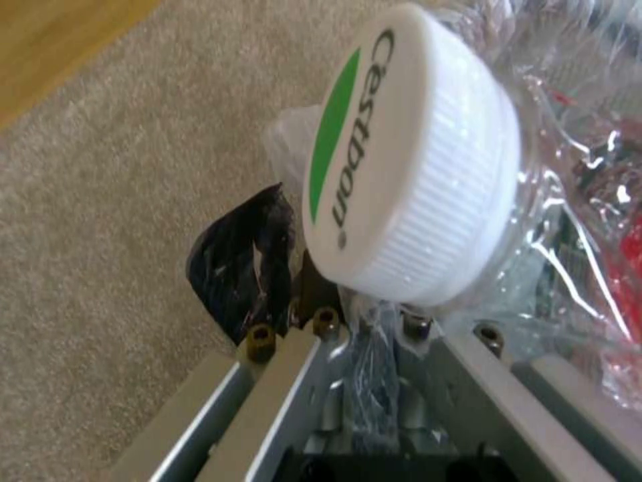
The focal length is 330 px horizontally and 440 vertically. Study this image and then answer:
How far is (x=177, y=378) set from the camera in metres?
0.305

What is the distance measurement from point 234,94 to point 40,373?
27.1 cm

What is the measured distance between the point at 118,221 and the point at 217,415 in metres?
0.291

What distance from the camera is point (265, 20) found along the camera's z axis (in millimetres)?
406

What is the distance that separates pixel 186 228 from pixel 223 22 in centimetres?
19.5

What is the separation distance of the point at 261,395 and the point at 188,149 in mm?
314

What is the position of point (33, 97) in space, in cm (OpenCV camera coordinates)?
(-26.1, -10.0, 29.6)

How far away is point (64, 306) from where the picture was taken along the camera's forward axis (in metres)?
0.285

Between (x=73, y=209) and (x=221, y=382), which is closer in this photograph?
(x=221, y=382)

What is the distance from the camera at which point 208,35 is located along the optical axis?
378mm

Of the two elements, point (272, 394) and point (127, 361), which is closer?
point (272, 394)

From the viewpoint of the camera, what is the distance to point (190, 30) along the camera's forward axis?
0.372m

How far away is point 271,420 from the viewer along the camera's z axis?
0.072m

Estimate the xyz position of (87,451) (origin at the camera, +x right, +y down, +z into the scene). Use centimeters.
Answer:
(-19.6, 13.2, 27.2)

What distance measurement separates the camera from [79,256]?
0.968 feet

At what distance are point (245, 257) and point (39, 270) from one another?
255 mm

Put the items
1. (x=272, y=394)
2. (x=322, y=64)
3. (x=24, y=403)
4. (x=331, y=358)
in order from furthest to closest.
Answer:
(x=322, y=64) > (x=24, y=403) > (x=331, y=358) > (x=272, y=394)

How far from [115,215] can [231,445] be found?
1.002ft

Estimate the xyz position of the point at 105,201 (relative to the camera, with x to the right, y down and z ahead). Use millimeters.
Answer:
(-204, -30, 310)

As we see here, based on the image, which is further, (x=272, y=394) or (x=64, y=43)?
(x=64, y=43)

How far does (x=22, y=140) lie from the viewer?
0.964 feet

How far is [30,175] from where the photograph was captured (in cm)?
29.2

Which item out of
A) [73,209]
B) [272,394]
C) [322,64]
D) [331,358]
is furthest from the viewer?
[322,64]
